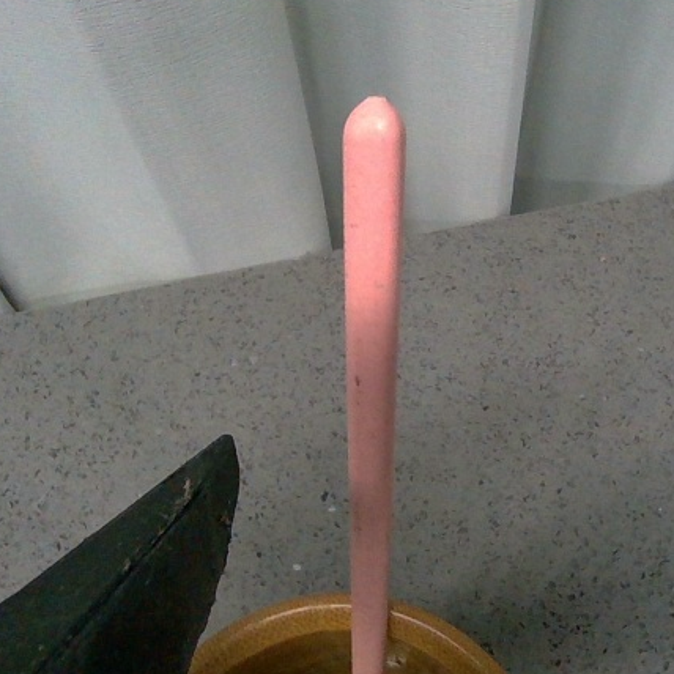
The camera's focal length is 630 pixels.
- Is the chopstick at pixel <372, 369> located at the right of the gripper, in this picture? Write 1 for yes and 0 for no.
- 0
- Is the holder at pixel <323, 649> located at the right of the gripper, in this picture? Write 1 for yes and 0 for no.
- 0
